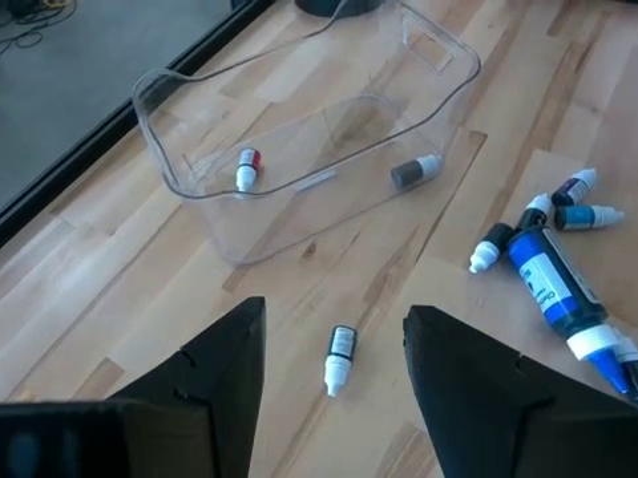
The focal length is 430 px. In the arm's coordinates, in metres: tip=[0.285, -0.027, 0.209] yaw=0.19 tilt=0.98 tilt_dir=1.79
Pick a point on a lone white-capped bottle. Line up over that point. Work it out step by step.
Lone white-capped bottle: at (339, 359)
Where the gripper would land: (333, 463)
Offset right in the picture ≈ 0.007 m
Offset up in the picture ≈ 0.064 m
Picture right, in the arm's axes = (cos(yaw), sin(yaw)) = (cos(0.19), sin(0.19)) = (0.982, 0.189)
Picture up, in the arm's axes = (-sin(yaw), cos(yaw)) = (-0.189, 0.982)
Move = offset right * picture right + offset up * picture up = 0.007 * (0.982, 0.189) + 0.064 * (-0.189, 0.982) = (-0.005, 0.064) m
New position = tip + move = (0.285, -0.027) + (-0.005, 0.064) = (0.280, 0.037) m
Length of the move = sqrt((-0.005)^2 + 0.064^2) = 0.064 m
Lined up before the move (within 0.02 m)? 0.064 >= 0.02, so no
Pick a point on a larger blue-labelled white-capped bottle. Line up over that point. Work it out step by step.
Larger blue-labelled white-capped bottle: at (549, 278)
Where the gripper would land: (333, 463)
Offset right in the picture ≈ 0.156 m
Offset up in the picture ≈ 0.107 m
Picture right, in the arm's axes = (cos(yaw), sin(yaw)) = (cos(0.19), sin(0.19)) = (0.982, 0.189)
Picture up, in the arm's axes = (-sin(yaw), cos(yaw)) = (-0.189, 0.982)
Move = offset right * picture right + offset up * picture up = 0.156 * (0.982, 0.189) + 0.107 * (-0.189, 0.982) = (0.133, 0.135) m
New position = tip + move = (0.285, -0.027) + (0.133, 0.135) = (0.418, 0.108) m
Length of the move = sqrt(0.133^2 + 0.135^2) = 0.190 m
Lined up before the move (within 0.02 m)? 0.190 >= 0.02, so no
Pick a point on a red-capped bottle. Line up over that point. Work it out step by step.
Red-capped bottle: at (247, 167)
Where the gripper would land: (333, 463)
Offset right in the picture ≈ -0.070 m
Offset up in the picture ≈ 0.257 m
Picture right, in the arm's axes = (cos(yaw), sin(yaw)) = (cos(0.19), sin(0.19)) = (0.982, 0.189)
Picture up, in the arm's axes = (-sin(yaw), cos(yaw)) = (-0.189, 0.982)
Move = offset right * picture right + offset up * picture up = -0.070 * (0.982, 0.189) + 0.257 * (-0.189, 0.982) = (-0.117, 0.239) m
New position = tip + move = (0.285, -0.027) + (-0.117, 0.239) = (0.168, 0.212) m
Length of the move = sqrt((-0.117)^2 + 0.239^2) = 0.266 m
Lined up before the move (within 0.02 m)? 0.266 >= 0.02, so no
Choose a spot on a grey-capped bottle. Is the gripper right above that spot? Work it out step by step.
Grey-capped bottle: at (415, 169)
Where the gripper would land: (333, 463)
Offset right in the picture ≈ 0.086 m
Offset up in the picture ≈ 0.234 m
Picture right, in the arm's axes = (cos(yaw), sin(yaw)) = (cos(0.19), sin(0.19)) = (0.982, 0.189)
Picture up, in the arm's axes = (-sin(yaw), cos(yaw)) = (-0.189, 0.982)
Move = offset right * picture right + offset up * picture up = 0.086 * (0.982, 0.189) + 0.234 * (-0.189, 0.982) = (0.040, 0.246) m
New position = tip + move = (0.285, -0.027) + (0.040, 0.246) = (0.325, 0.219) m
Length of the move = sqrt(0.040^2 + 0.246^2) = 0.249 m
Lined up (within 0.02 m)? 0.249 >= 0.02, so no
